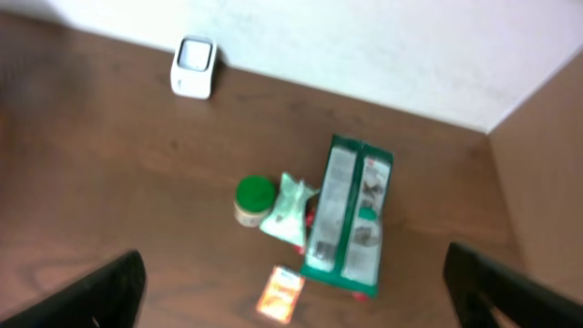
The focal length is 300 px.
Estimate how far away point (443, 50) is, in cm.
65.1
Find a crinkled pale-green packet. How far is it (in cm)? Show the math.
Location: (282, 224)
Edges: (280, 239), (304, 183)
Size in the image = √((304 - 280)² + (239 - 183)²) = 61 px
Physical size ≈ 11.6 cm
Distance from the camera = focal length · physical size / size in the image = 300 · 11.6 / 61 = 57.0 cm
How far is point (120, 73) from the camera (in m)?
0.70
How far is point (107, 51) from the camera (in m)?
0.73
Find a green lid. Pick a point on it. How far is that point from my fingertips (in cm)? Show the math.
Where the fingertips would meet: at (288, 271), depth ≈ 9.5 cm
Green lid: at (256, 189), depth ≈ 50.6 cm
Ahead = object depth - fingertip depth = 50.6 - 9.5 = 41.1 cm
Right of the fingertips ≈ -5.5 cm
Down from the fingertips ≈ 1.2 cm
Total distance = √(ahead² + right² + down²) = √(41.1² + (-5.5)² + 1.2²) = 41.5 cm
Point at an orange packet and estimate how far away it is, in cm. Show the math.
Location: (276, 304)
Edges: (265, 287), (296, 301)
Size in the image = √((296 - 265)² + (301 - 287)²) = 34 px
Physical size ≈ 5.7 cm
Distance from the camera = focal length · physical size / size in the image = 300 · 5.7 / 34 = 50.3 cm
